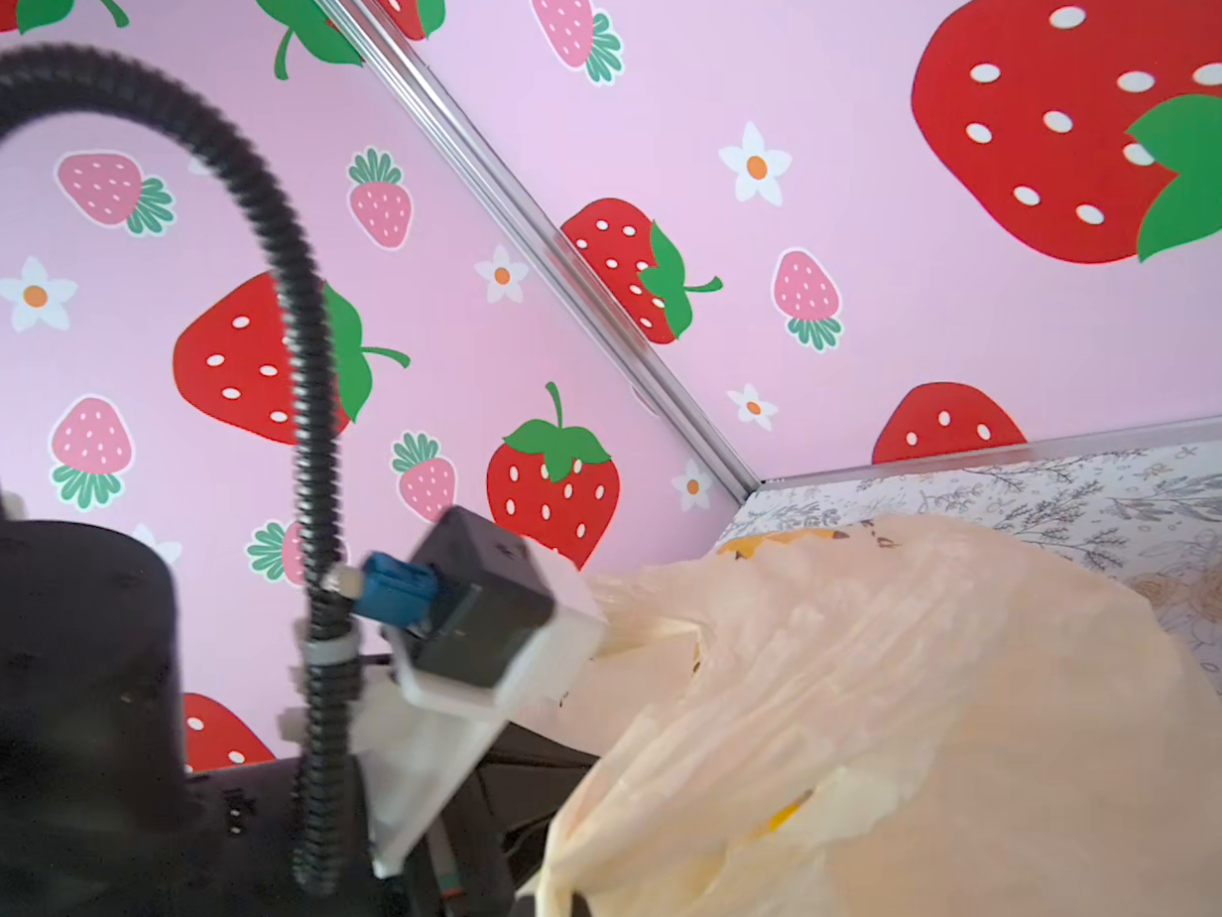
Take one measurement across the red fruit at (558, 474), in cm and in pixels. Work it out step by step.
Physical size ≈ 15.7 cm
Opposite edges: (504, 440), (615, 509)
Size in pixels = √((615 - 504)² + (509 - 440)²) = 131 px
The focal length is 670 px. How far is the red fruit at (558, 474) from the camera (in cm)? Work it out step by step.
Depth = focal length · physical size / size in pixels = 670 · 15.7 / 131 = 80.3 cm
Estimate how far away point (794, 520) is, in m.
0.69
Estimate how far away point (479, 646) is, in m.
0.16
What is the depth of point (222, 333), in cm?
67.1
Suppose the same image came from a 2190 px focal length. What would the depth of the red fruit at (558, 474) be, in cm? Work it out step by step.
Depth = focal length · physical size / size in pixels = 2190 · 15.7 / 131 = 262.5 cm
